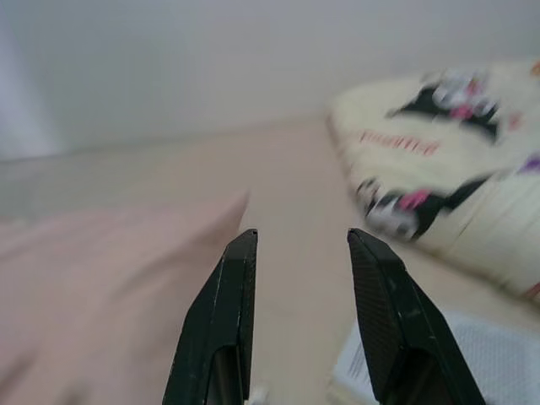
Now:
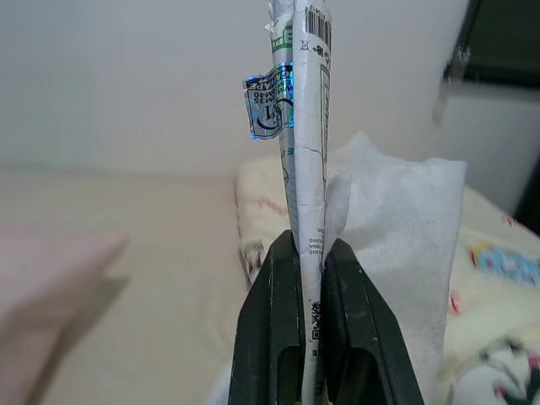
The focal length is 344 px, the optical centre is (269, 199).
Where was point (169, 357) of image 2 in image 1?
[306, 295]
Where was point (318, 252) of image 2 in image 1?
moved
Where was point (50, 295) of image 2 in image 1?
[201, 255]
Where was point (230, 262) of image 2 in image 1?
[342, 202]
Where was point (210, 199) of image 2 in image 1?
[307, 141]
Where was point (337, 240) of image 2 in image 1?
on the gripper
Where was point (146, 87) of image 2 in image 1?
[224, 40]
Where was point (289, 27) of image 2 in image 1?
moved
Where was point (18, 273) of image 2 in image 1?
[174, 241]
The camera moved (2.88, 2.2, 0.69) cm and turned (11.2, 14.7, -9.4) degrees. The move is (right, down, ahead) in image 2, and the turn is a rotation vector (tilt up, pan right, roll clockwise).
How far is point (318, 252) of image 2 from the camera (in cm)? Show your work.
Same point in image 1: it moved, so can't triangulate
Depth ≈ 8.3 cm
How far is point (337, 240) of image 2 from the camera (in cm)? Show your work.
Same point in image 1: it moves with the camera, so can't triangulate
Depth ≈ 9.3 cm
